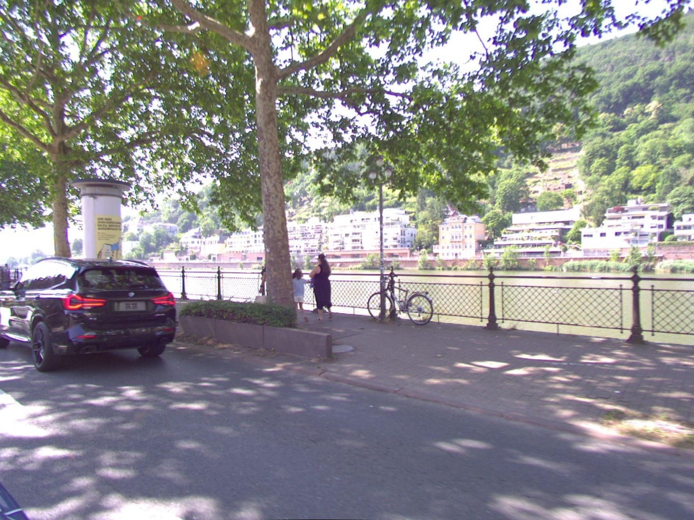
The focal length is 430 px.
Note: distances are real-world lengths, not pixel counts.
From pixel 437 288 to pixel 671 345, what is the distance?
4.27 m

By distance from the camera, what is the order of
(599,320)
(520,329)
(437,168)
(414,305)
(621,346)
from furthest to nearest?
1. (437,168)
2. (414,305)
3. (520,329)
4. (599,320)
5. (621,346)

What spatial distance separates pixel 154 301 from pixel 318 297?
213 inches

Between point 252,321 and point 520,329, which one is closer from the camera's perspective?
point 252,321

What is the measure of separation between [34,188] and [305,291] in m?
37.8

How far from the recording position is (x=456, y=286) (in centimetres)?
988

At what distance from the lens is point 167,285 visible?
5.91 m

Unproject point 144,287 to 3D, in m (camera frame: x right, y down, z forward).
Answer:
(-2.73, 0.36, 5.67)

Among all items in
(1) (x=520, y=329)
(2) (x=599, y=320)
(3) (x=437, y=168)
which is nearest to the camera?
(2) (x=599, y=320)

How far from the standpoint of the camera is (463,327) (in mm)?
9458

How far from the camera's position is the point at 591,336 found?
821cm

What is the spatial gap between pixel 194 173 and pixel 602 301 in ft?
50.4

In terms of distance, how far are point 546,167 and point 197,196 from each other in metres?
16.3

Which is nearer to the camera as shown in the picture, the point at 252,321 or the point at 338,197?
the point at 252,321

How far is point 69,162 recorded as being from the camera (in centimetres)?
1695

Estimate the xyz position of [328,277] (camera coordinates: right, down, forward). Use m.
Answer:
(-0.47, 0.44, 10.80)

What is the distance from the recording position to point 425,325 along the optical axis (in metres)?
9.94

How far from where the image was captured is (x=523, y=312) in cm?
900

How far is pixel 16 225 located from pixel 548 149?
57980 millimetres

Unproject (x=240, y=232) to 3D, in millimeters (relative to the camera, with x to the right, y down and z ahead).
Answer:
(-4709, -1162, 18766)

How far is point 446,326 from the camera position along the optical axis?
9.64m

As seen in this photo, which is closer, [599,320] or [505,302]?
[599,320]

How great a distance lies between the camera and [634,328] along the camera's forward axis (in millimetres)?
7780
